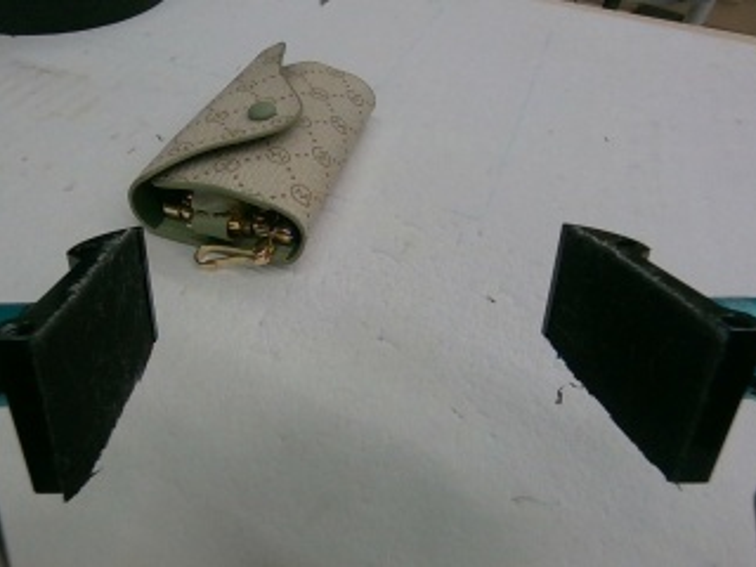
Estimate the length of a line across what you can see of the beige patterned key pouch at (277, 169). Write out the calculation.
Actual size ≈ 5.8 cm
Edge pixels: (186, 123), (327, 195)
Apparent size = √((327 - 186)² + (195 - 123)²) = 158 px
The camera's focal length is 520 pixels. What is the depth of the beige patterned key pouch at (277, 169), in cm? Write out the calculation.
Distance from the camera = focal length · actual size / apparent size = 520 · 5.8 / 158 = 19.1 cm
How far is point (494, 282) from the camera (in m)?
0.175
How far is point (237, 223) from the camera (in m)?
0.169
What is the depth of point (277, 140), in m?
0.182
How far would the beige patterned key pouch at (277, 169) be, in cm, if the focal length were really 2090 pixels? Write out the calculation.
Distance from the camera = focal length · actual size / apparent size = 2090 · 5.8 / 158 = 76.7 cm
